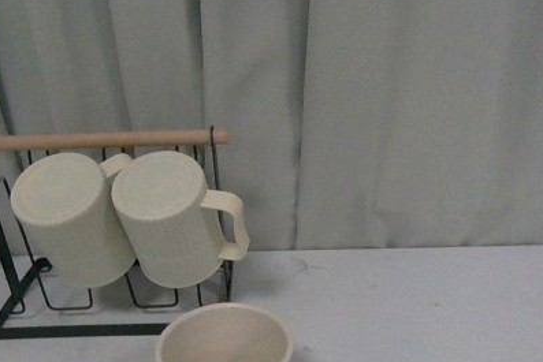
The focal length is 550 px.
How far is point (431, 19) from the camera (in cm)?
48.8
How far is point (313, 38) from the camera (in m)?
0.487
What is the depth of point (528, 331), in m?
0.518
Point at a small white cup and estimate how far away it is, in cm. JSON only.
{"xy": [62, 205], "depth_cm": 41.5}
